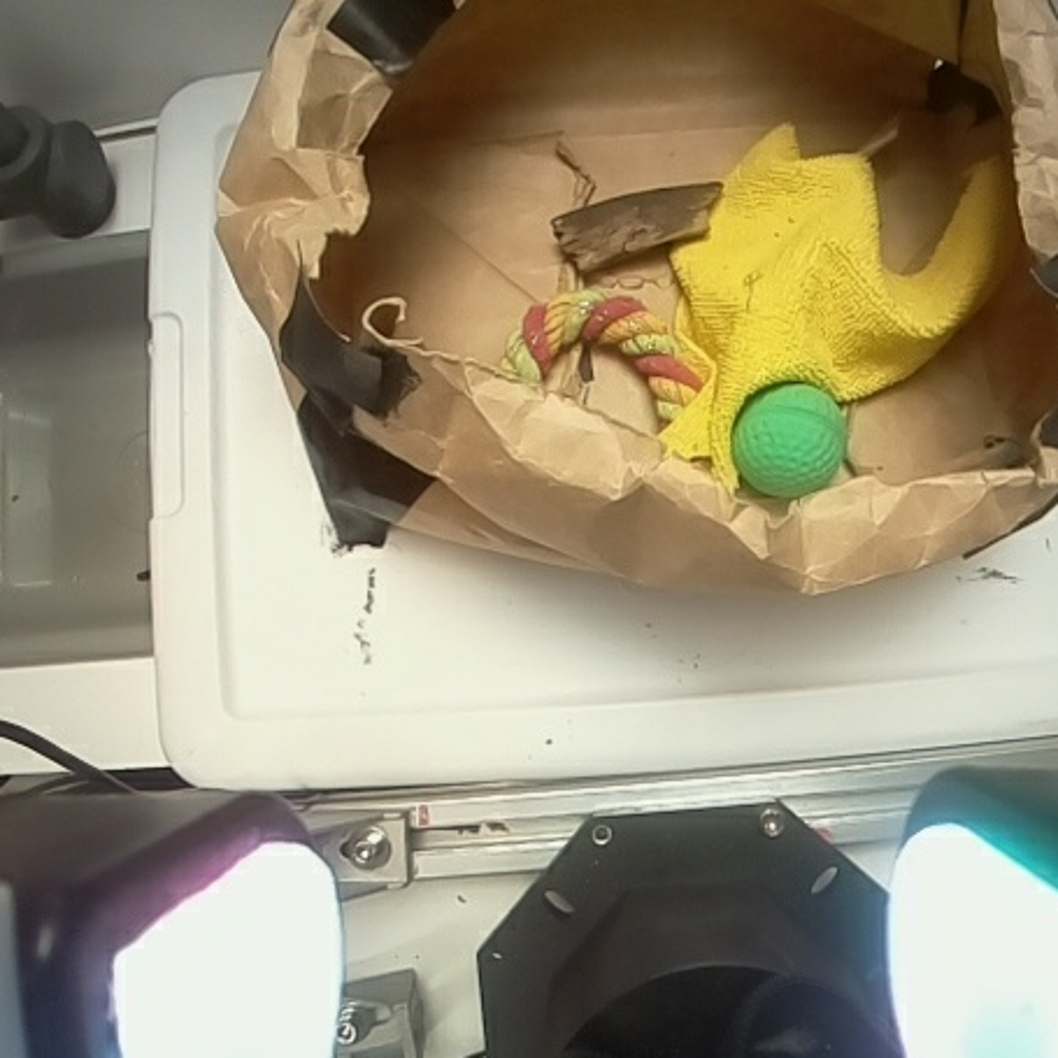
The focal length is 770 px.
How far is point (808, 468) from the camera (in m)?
0.26
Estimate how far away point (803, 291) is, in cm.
25.2
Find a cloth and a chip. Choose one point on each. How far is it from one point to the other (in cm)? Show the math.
Cloth: at (840, 268), depth ≈ 25.1 cm
Chip: at (633, 224), depth ≈ 27.5 cm
Offset across the image ≈ 7.2 cm
Depth offset = 27.5 - 25.1 = 2.4 cm
Total distance = sqrt(offset across the image^2 + depth offset^2) = sqrt(7.2^2 + 2.4^2) = 7.6 cm
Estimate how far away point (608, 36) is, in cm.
27.2
